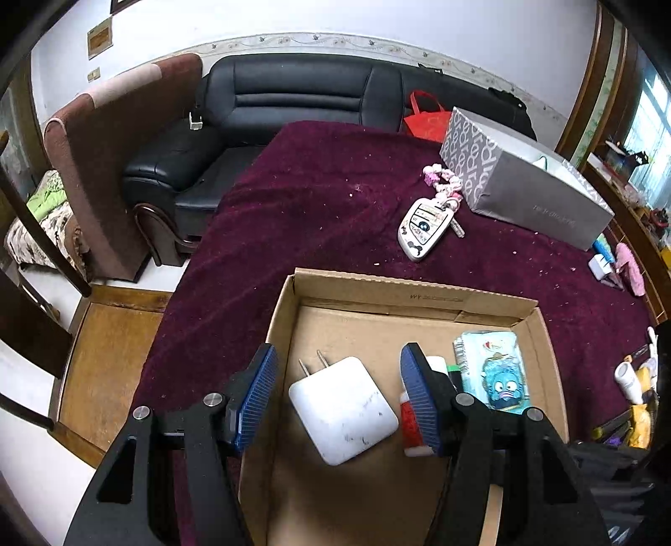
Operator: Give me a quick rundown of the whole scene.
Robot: A black two-jaw gripper with blue pads is over an open cardboard box on a table with a dark purple cover. The box holds a white plug adapter, a small blue cartoon-print packet and a red and white container, while a silver remote-like device and a grey patterned box sit on the table nearby. Behind it is a living room with a black sofa, a brown upholstered seat back and a wooden chair.
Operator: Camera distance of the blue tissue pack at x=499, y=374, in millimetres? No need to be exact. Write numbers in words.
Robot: one hundred forty-five millimetres
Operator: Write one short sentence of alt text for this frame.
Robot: A black gripper with blue pads reaches over an open cardboard box on a purple-covered table in a living room.
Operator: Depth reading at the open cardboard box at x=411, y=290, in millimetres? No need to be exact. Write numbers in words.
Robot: one hundred sixty-four millimetres
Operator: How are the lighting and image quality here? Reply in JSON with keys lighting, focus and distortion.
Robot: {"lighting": "bright indoor, with daylight from a window at right", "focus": "mostly sharp", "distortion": "wide-angle curvature"}
